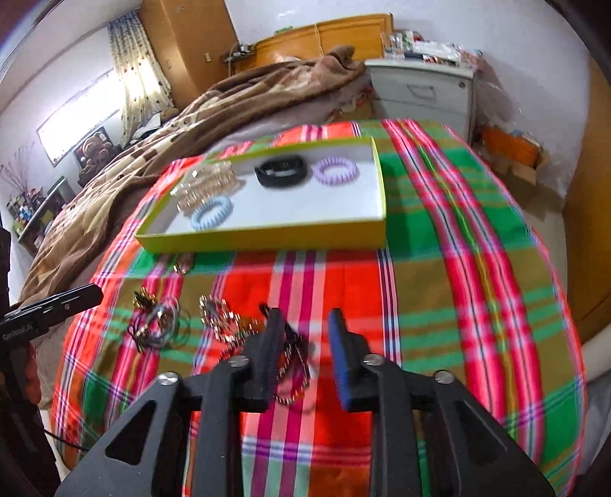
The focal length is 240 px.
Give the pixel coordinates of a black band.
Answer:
(280, 172)

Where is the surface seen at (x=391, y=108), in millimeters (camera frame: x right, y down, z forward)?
(335, -568, 724)

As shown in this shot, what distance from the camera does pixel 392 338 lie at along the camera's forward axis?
0.138 metres

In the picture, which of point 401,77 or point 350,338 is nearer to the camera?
point 350,338

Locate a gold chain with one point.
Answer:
(219, 312)

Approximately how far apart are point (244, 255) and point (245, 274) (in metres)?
0.021

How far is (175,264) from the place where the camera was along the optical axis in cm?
23.1

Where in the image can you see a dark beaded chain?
(294,367)

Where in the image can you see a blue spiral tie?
(211, 211)

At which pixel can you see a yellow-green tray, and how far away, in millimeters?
[264,240], 194 millimeters

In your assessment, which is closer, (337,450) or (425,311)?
(337,450)

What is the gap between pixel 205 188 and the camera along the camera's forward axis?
27.6 centimetres

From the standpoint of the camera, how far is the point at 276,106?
577 mm

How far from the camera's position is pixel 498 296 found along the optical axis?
130 mm

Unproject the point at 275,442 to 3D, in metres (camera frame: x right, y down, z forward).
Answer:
(-0.017, 0.112, 0.108)

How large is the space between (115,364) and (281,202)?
0.829ft

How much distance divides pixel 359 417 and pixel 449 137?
15.05 inches

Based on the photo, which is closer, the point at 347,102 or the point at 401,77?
the point at 401,77

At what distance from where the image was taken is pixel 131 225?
1.067 feet

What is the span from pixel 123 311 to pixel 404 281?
286 millimetres

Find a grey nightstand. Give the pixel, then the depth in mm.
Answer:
[424,91], 585 mm

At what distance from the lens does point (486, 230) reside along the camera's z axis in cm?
16.6

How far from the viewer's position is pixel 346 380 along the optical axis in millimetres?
71
